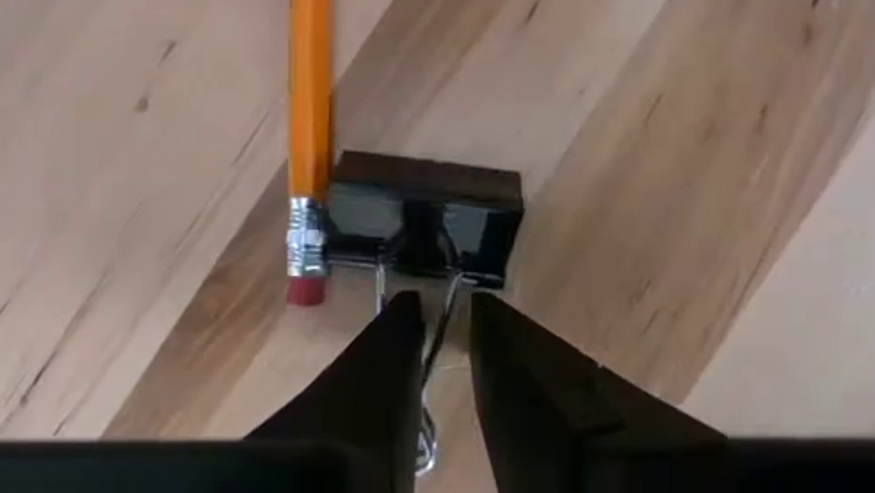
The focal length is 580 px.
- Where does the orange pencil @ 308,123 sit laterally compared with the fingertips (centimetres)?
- Probably 2.3 cm to the left.
